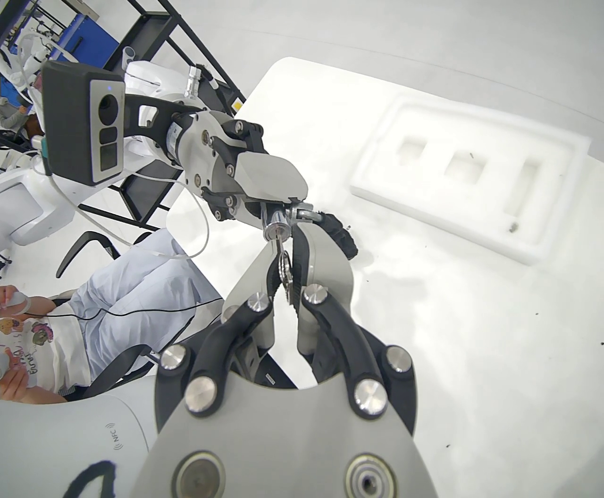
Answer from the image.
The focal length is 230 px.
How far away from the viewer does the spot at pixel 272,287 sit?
0.104 m

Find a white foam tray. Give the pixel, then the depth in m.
472,175, 0.349 m

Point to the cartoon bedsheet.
No cartoon bedsheet visible

